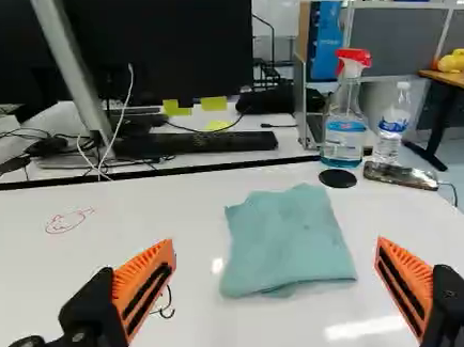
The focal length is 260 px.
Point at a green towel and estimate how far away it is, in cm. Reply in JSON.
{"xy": [289, 237], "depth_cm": 40.6}
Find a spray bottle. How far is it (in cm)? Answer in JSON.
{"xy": [345, 115], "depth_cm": 59.2}
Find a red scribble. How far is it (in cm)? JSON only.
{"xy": [70, 222], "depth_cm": 48.2}
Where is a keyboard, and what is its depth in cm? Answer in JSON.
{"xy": [200, 143], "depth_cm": 71.5}
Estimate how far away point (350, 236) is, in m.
0.447
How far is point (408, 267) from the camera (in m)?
0.140
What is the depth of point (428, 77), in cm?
199.7
